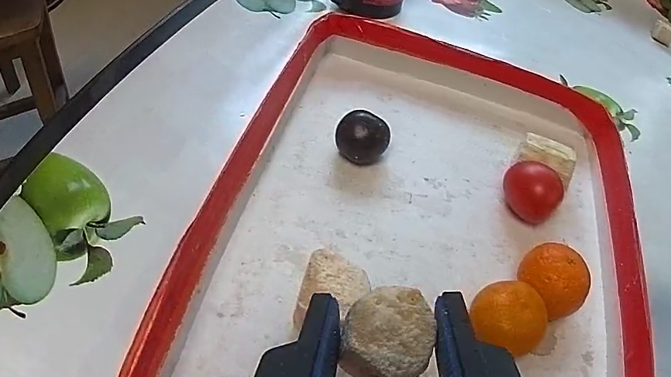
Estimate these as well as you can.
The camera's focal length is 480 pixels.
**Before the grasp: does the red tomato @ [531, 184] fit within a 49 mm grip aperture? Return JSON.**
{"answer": true}

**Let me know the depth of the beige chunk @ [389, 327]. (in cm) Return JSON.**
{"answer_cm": 11.2}

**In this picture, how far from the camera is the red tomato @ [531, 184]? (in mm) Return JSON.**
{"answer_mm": 240}

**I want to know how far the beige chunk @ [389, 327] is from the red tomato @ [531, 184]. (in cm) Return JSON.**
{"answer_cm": 15.2}

